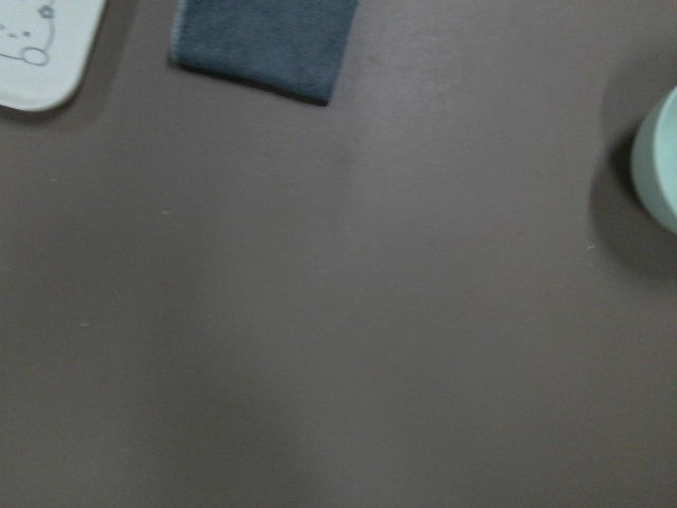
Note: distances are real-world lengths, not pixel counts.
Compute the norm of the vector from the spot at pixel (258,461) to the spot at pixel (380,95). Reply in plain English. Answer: Straight-line distance, the spot at pixel (258,461) to the spot at pixel (380,95): 28.8 centimeters.
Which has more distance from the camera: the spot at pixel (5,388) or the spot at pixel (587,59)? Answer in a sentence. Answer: Of the spot at pixel (587,59) and the spot at pixel (5,388), the more distant from the viewpoint is the spot at pixel (587,59).
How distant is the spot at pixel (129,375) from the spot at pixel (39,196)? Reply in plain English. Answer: Straight-line distance, the spot at pixel (39,196) to the spot at pixel (129,375): 14.1 centimeters.
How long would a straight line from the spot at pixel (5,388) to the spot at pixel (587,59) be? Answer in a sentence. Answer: Between the spot at pixel (5,388) and the spot at pixel (587,59), the distance is 50.5 centimeters.
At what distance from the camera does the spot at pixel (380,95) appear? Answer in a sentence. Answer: The distance from the camera to the spot at pixel (380,95) is 37.8 centimeters.
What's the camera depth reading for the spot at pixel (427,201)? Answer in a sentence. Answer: The spot at pixel (427,201) has a depth from the camera of 37.8 centimeters.
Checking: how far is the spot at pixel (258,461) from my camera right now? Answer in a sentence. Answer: The distance between the lens and the spot at pixel (258,461) is 35.4 centimeters.
